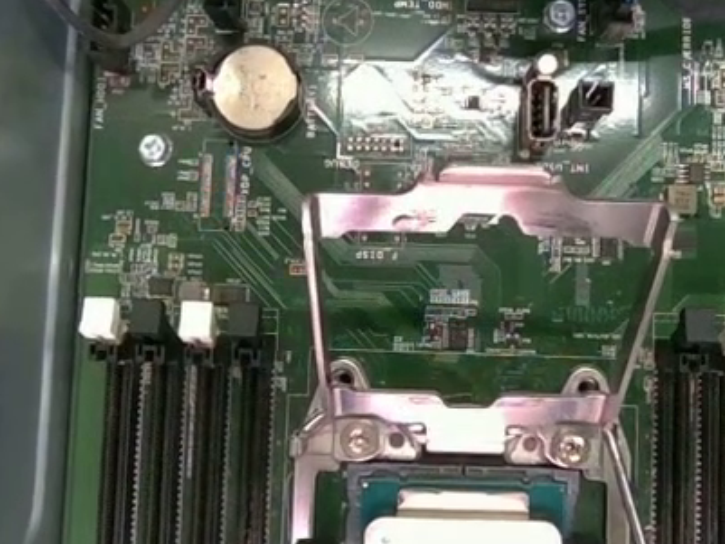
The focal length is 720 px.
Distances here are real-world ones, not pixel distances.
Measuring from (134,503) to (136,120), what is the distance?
0.09 meters

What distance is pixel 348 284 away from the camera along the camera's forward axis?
0.17 metres

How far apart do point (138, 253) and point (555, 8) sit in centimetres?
11.4

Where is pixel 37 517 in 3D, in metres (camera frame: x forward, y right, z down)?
(0.160, -0.070, 0.053)

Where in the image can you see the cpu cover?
(380,214)

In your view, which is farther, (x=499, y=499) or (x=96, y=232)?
(x=96, y=232)

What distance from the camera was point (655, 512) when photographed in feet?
0.51

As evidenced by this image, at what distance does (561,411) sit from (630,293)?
0.104 feet

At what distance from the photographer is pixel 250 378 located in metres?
0.16

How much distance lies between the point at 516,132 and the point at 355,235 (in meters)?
0.04

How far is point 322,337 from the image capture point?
0.16 metres

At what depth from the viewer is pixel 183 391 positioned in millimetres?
164

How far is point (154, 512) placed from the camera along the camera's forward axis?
0.534 ft

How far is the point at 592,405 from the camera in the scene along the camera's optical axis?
15.8cm

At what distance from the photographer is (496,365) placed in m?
0.16

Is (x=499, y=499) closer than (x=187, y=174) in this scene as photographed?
Yes

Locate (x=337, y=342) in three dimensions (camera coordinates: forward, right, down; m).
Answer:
(0.165, -0.006, 0.016)
